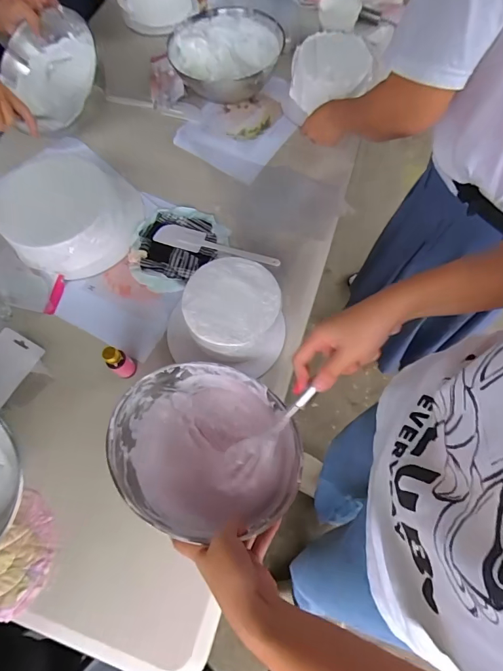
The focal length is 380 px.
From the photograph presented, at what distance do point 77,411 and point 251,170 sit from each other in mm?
575

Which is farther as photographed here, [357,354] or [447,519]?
[357,354]

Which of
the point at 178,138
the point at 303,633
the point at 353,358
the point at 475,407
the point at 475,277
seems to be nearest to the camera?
the point at 475,407

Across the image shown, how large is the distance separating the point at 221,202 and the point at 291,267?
0.594 ft

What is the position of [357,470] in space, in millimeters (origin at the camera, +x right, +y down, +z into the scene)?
(197, 250, 715)

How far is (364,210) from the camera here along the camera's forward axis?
52.89 inches

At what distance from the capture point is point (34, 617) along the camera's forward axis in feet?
1.665

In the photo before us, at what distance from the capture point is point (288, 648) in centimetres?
30.9

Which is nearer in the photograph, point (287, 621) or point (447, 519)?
point (447, 519)

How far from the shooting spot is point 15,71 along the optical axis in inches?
30.06

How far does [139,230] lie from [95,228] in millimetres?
76

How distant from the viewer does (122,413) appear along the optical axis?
19.11 inches

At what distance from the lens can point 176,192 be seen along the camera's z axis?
2.453 feet

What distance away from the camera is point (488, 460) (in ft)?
0.863

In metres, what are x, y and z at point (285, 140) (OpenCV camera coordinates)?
(0.073, -0.413, 0.816)

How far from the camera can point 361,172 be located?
121.8 cm

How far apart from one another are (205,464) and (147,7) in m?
1.060

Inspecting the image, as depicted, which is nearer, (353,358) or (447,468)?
(447,468)

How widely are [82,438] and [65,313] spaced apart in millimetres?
226

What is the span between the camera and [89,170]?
73.6cm

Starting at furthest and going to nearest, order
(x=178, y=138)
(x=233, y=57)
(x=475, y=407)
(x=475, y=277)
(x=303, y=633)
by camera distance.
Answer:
(x=233, y=57), (x=178, y=138), (x=475, y=277), (x=303, y=633), (x=475, y=407)

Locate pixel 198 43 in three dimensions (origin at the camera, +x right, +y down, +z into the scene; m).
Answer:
(-0.115, -0.636, 0.839)

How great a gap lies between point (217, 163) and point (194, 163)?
69 mm
